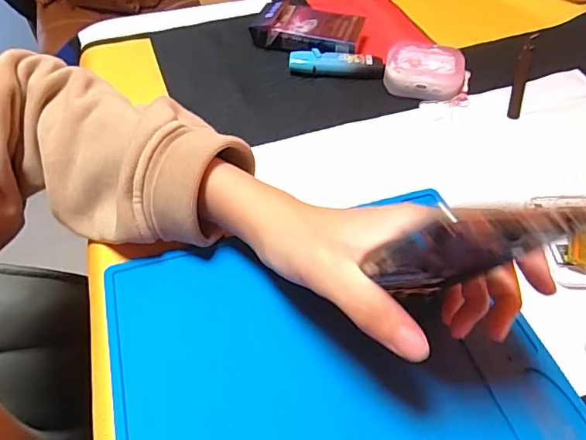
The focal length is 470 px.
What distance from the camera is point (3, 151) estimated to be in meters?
0.30

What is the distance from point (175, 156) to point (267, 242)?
0.08 m

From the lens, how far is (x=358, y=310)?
0.636ft

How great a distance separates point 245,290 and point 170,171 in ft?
0.27

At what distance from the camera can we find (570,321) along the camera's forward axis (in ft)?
0.89

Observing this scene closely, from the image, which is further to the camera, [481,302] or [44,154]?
[44,154]

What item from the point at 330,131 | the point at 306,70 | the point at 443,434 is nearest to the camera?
the point at 443,434

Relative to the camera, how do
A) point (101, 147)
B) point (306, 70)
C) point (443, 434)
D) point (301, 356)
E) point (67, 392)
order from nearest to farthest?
point (443, 434)
point (301, 356)
point (101, 147)
point (306, 70)
point (67, 392)

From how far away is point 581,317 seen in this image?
10.76 inches

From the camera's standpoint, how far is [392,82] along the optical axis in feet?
1.32

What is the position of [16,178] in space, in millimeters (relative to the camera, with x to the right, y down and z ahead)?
(-186, -28, 319)

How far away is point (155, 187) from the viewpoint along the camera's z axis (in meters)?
0.27

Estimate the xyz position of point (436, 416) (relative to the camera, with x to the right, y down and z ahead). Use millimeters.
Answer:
(72, 98, 237)

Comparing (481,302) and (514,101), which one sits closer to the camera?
(481,302)

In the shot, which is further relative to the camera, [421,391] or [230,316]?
[230,316]

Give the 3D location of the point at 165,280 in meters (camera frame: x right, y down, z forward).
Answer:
(-0.079, 0.037, 0.292)

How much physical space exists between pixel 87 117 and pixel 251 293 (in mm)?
153

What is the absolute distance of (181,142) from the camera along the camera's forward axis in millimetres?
280

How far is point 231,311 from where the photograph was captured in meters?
0.28

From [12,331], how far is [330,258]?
41.2 cm

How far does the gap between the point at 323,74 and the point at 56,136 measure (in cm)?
23.0

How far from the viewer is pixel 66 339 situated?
0.49m

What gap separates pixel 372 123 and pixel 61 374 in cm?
39.3
